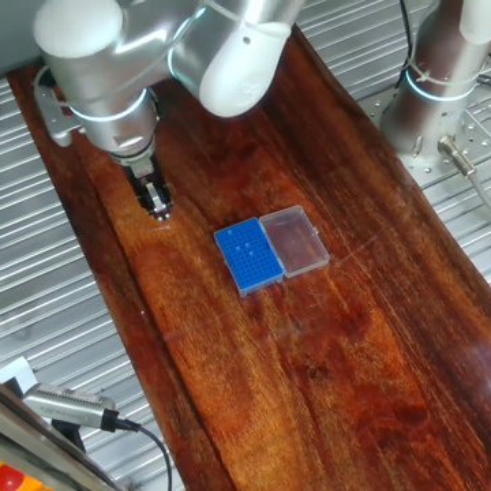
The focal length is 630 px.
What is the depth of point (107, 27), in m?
0.652
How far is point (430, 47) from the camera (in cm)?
100.3
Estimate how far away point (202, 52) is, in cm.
67.7
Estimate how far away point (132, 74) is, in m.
0.718
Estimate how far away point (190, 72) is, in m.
0.693
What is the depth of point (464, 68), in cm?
101.5
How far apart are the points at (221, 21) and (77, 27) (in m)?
0.147
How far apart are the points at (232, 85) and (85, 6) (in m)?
0.167
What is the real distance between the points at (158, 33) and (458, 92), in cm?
57.9
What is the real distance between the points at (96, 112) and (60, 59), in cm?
9.1
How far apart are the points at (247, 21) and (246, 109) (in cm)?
11.0
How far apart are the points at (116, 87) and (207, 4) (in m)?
0.140
